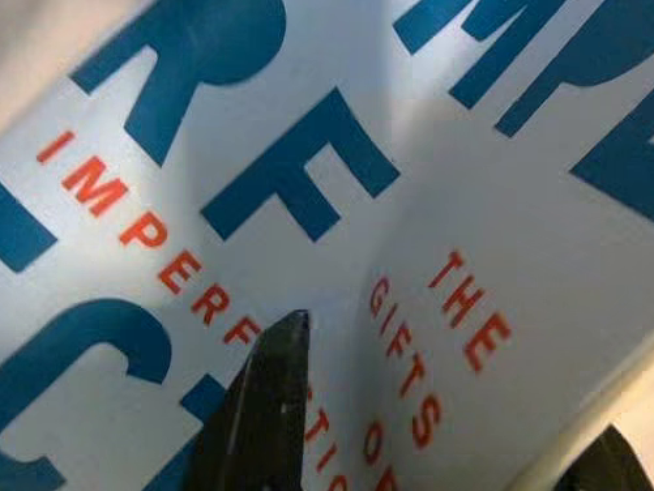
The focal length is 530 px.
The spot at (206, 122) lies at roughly 10.3 centimetres from the camera.
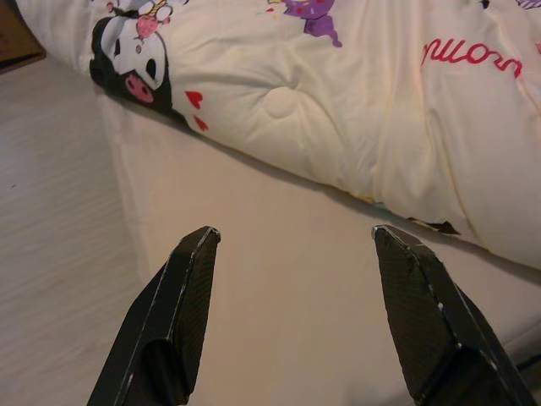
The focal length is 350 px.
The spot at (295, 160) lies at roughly 37.2 centimetres from the camera.
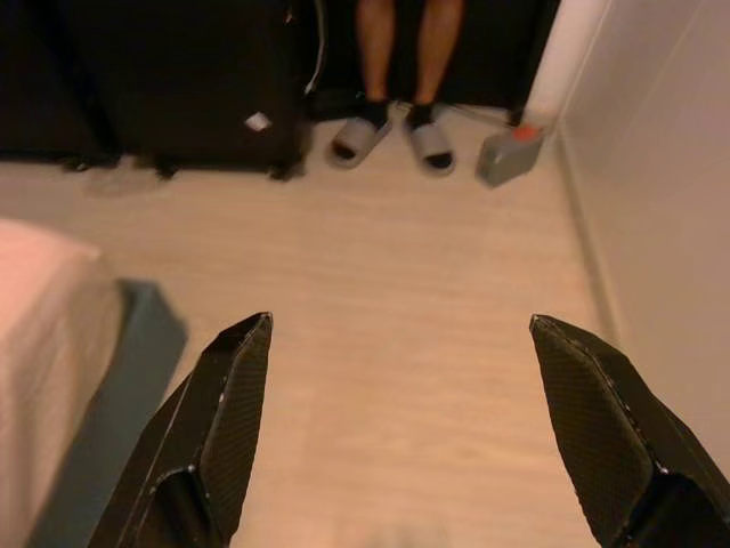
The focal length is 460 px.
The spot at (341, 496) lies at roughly 81.9 centimetres from the camera.
